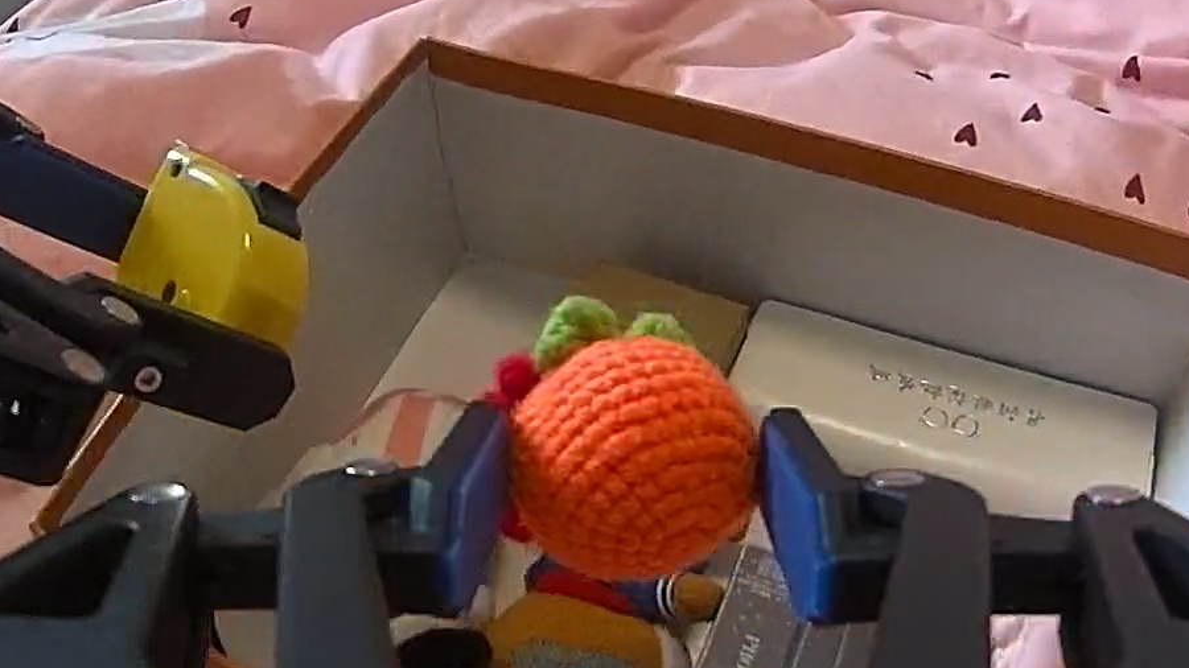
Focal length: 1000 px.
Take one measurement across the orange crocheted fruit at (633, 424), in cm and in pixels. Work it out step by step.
Actual span: about 3.5 cm
Edge pixels: (632, 337), (636, 577)
Span in the image = sqrt((636 - 632)^2 + (577 - 337)^2) = 240 px
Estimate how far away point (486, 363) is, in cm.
38.0
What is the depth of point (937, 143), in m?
0.401
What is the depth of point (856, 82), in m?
0.435
